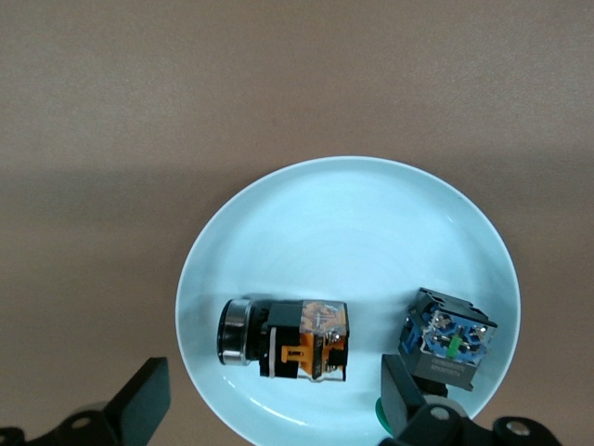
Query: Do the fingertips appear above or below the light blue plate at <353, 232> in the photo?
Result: below
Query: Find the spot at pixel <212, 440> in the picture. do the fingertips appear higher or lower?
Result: higher
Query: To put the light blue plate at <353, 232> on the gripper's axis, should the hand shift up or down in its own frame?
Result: up
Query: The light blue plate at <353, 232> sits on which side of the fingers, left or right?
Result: right
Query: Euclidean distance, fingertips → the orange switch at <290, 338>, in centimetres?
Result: 1.6
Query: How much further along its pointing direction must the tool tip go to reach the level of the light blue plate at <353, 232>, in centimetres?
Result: 3.9
